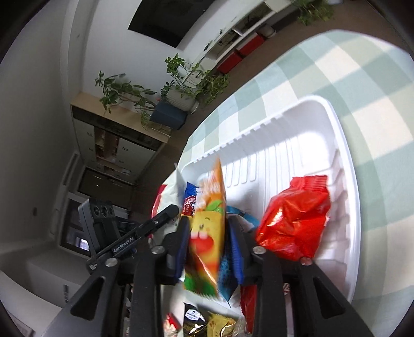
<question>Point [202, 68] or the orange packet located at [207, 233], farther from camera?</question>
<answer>point [202, 68]</answer>
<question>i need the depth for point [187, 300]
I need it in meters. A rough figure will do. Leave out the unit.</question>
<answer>0.19</answer>
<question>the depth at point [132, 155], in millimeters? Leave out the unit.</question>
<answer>3401</answer>
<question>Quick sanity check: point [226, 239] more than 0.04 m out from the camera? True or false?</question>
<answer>true</answer>
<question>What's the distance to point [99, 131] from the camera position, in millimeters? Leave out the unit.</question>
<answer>2655</answer>
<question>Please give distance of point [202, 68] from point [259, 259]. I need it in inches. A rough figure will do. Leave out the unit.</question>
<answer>79</answer>
